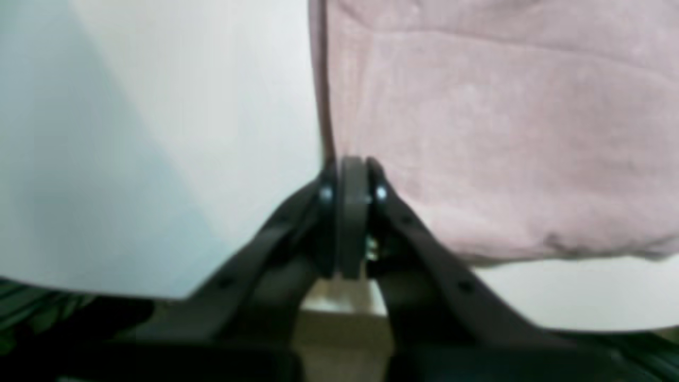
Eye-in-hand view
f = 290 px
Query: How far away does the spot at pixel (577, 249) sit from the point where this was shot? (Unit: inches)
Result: 4.9 in.
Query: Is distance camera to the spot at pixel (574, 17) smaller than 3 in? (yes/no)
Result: No.
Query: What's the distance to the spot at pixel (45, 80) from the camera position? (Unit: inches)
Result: 4.4 in.
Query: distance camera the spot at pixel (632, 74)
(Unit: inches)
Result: 4.7 in.
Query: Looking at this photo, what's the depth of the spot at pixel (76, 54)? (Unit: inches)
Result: 4.4 in.
